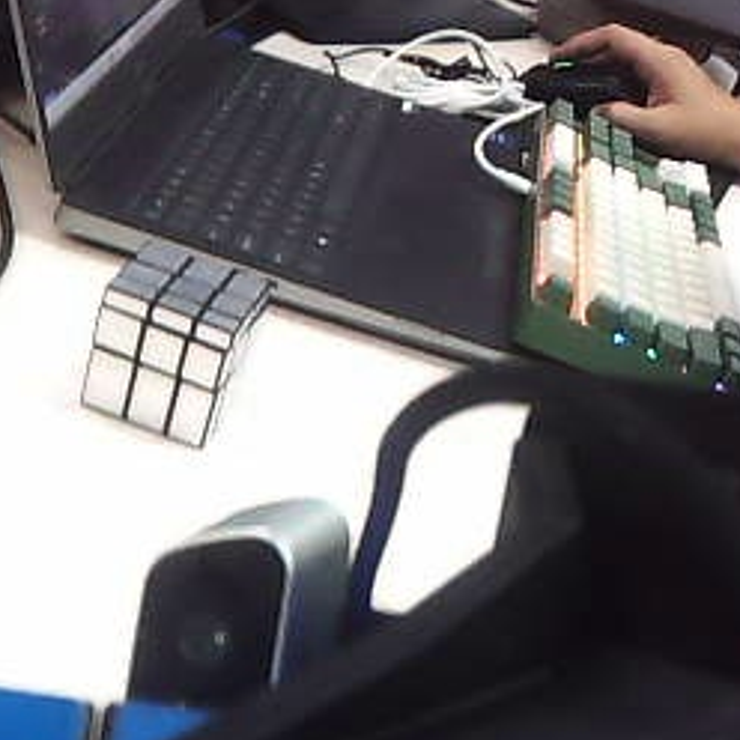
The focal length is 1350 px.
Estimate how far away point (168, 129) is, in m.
0.80
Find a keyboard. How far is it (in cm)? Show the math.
Pixel: (258, 189)
Edge pixels: (185, 132), (352, 197)
Size in the image = √((352 - 185)² + (197 - 132)²) = 179 px
Physical size ≈ 10.7 cm
Depth = focal length × physical size / size in the image = 1350 × 10.7 / 179 = 80.7 cm
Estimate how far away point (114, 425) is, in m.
0.57
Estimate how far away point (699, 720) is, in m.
0.10
